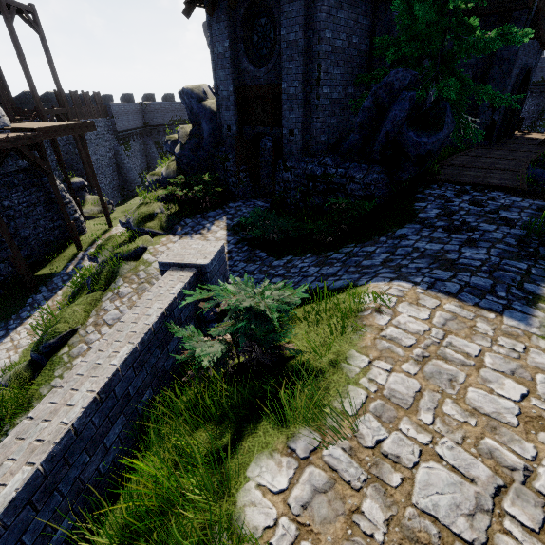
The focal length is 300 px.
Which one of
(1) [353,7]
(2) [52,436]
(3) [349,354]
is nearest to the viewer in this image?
(2) [52,436]

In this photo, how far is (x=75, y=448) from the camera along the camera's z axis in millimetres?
2929

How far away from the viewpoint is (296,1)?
9.82 meters

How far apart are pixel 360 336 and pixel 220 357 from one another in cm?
179

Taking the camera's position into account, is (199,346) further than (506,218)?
No

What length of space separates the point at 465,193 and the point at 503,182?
1961 millimetres

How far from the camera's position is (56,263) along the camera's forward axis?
15.8m

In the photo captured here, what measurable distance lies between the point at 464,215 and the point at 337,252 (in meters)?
3.32

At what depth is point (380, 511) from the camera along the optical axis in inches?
81.7

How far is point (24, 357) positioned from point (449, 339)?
1195 cm

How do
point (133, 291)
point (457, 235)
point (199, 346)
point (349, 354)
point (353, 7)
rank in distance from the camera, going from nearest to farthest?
point (349, 354) < point (199, 346) < point (457, 235) < point (133, 291) < point (353, 7)

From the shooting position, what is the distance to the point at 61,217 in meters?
17.8

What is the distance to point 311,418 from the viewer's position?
273 centimetres

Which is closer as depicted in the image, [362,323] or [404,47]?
[362,323]

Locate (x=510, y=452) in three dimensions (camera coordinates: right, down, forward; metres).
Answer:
(1.96, 1.48, 2.37)

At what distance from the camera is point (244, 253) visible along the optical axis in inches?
397

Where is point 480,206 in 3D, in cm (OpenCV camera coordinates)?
(549, -171, 788)

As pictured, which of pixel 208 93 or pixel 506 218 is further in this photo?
pixel 208 93

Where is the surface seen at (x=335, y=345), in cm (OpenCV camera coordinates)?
(80, 92, 377)

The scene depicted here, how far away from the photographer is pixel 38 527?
2561 mm

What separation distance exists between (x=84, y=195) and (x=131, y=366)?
25828 mm

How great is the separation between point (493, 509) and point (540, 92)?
49205 millimetres

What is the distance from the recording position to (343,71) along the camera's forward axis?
11.1m
